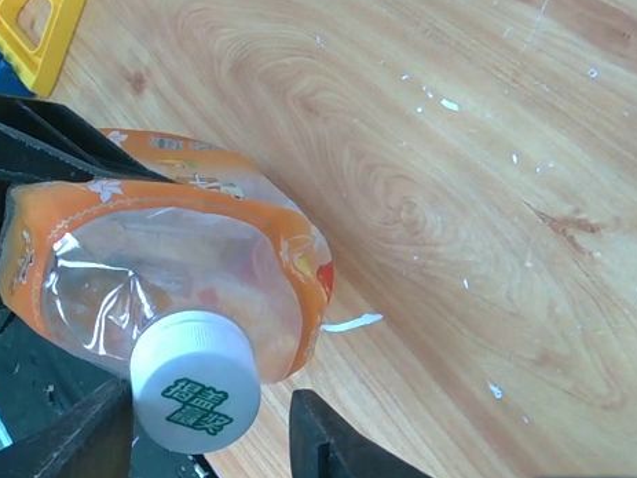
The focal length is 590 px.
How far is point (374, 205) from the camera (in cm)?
27.5
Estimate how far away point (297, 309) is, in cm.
17.9
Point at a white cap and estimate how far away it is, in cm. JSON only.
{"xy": [191, 364], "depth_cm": 12.8}
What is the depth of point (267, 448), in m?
0.302
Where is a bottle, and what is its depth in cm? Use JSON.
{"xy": [167, 277], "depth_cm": 15.6}
